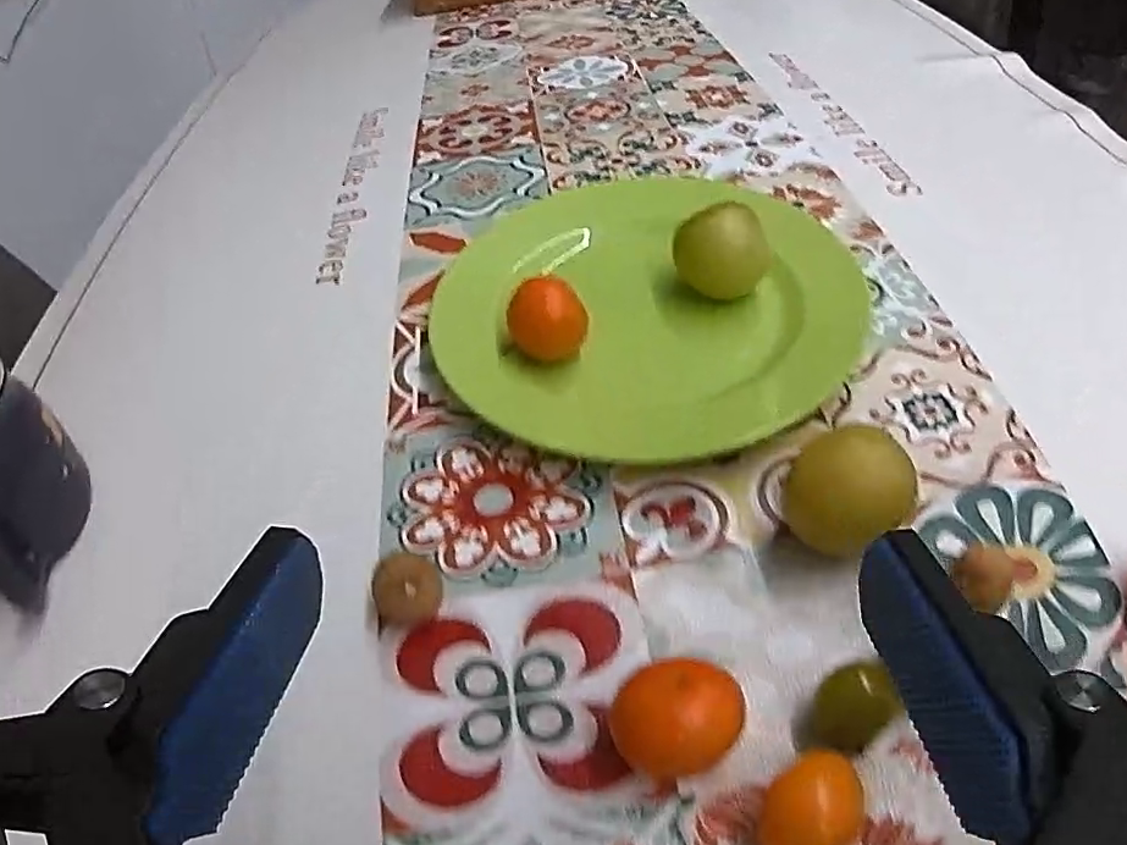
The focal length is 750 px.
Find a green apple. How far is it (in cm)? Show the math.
Pixel: (722, 250)
Edges: (703, 209), (738, 299)
Apparent size = √((738 - 703)² + (299 - 209)²) = 97 px
Physical size ≈ 4.8 cm
Depth = focal length × physical size / apparent size = 750 × 4.8 / 97 = 37.1 cm
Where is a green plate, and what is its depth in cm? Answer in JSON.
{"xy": [661, 409], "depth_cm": 32.9}
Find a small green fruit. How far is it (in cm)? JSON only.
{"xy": [856, 705], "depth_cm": 20.4}
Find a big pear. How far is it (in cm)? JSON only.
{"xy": [846, 491], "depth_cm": 24.7}
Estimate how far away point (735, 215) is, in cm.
36.4
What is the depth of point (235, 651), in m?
0.08
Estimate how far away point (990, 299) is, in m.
0.38
